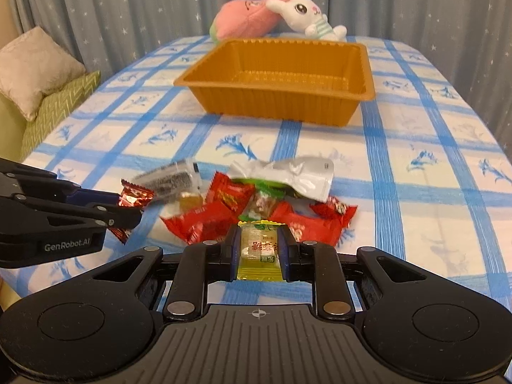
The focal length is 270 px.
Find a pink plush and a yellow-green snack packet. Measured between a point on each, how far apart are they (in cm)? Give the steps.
Pink plush: at (240, 18), depth ~ 56.7 cm
Yellow-green snack packet: at (258, 244), depth ~ 12.5 cm
Difference in the image plane ~ 39.7 cm
Depth difference = 56.7 - 12.5 = 44.2 cm
Straight-line distance = sqrt(difference in the image plane**2 + depth difference**2) = sqrt(39.7**2 + 44.2**2) = 59.4 cm
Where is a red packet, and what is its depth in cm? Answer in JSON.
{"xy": [305, 228], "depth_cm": 20.0}
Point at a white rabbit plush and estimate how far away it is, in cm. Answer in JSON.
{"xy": [301, 15], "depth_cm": 52.0}
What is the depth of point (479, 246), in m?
0.182
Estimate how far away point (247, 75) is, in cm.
49.0
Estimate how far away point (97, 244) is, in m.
0.128
